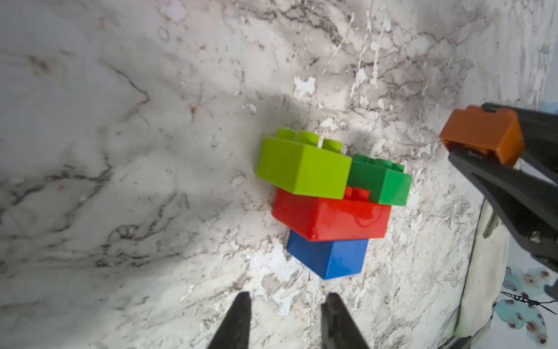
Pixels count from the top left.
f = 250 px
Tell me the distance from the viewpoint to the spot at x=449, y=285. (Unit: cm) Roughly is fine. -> approx. 35 centimeters
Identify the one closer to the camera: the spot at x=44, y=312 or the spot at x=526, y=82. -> the spot at x=44, y=312
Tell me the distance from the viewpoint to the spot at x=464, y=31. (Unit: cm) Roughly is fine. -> approx. 23 centimeters
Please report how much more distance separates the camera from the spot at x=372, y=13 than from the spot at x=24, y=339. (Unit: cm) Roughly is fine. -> approx. 6 centimeters
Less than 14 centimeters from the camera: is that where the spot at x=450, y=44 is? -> no
